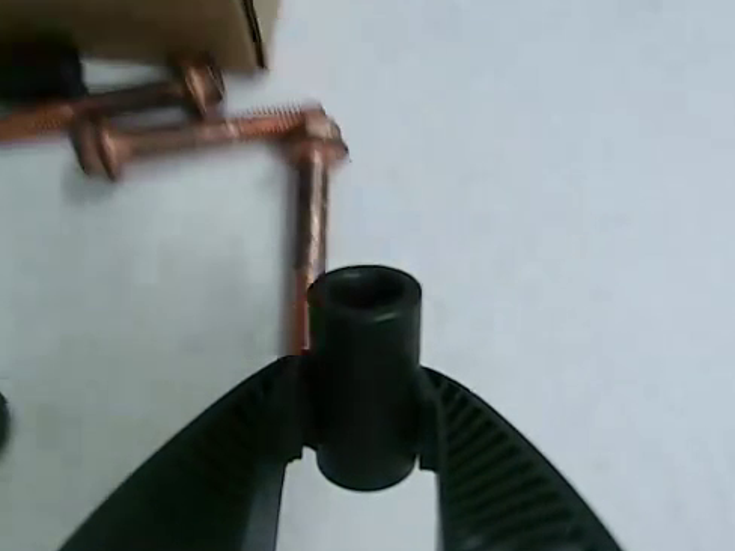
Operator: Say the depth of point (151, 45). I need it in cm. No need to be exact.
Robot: 22 centimeters
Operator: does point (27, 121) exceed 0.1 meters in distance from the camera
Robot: Yep
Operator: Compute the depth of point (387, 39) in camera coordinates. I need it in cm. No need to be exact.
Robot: 24 centimeters
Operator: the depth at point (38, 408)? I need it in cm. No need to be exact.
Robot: 19 centimeters
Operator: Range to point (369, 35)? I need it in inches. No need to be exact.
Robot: 9 inches
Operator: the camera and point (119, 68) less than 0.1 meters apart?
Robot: Nope
